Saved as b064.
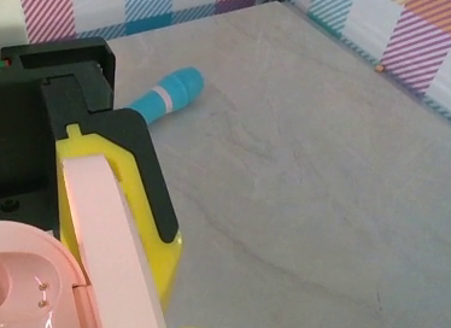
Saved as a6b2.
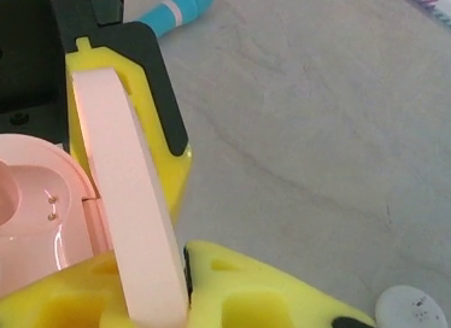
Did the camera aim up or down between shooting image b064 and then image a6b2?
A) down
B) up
A)
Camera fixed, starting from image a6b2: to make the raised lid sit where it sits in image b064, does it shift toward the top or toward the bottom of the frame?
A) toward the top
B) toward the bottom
B)
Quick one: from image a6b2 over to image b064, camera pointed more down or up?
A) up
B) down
A)
